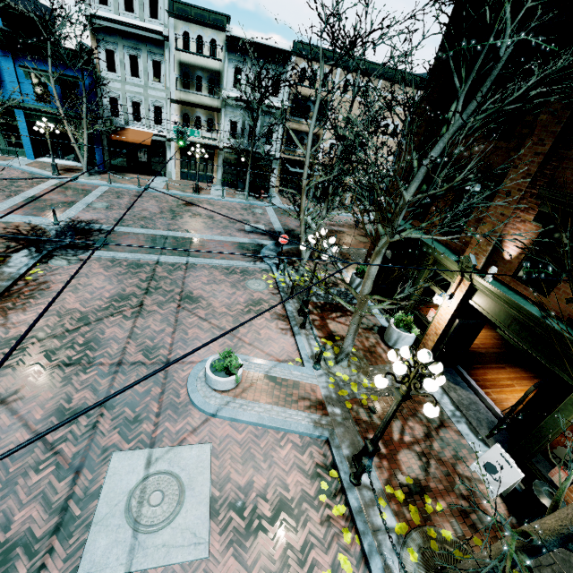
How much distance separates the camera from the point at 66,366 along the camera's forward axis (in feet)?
25.7

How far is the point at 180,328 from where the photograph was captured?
9.91m

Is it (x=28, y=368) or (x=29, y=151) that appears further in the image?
(x=29, y=151)

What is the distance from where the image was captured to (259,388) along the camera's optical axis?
823 centimetres

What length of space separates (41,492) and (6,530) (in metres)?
0.61

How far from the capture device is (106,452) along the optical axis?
20.4ft

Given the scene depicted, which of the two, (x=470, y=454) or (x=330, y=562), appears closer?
(x=330, y=562)

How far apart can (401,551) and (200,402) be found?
5.31 metres

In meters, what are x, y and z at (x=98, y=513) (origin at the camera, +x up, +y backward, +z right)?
(-4.21, -5.31, -3.49)

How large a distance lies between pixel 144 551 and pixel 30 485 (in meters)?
2.60

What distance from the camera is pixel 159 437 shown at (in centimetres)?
669

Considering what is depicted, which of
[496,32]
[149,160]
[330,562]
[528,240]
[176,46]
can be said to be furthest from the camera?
[149,160]

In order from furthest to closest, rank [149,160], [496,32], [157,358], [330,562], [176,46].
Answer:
[149,160] > [176,46] > [157,358] > [330,562] > [496,32]

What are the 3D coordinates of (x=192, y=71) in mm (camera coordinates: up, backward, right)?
(16969, -22578, -7373)

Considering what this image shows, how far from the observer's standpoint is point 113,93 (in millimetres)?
22250

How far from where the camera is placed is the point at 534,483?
247 inches

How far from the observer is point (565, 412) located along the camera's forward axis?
630cm

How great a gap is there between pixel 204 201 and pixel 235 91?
977 cm

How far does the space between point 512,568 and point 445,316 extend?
644cm

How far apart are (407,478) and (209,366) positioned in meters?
5.61

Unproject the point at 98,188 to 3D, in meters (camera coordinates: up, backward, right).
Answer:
(7.06, -20.64, -13.51)

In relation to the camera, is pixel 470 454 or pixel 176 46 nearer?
pixel 470 454

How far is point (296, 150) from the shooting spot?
27.0 meters
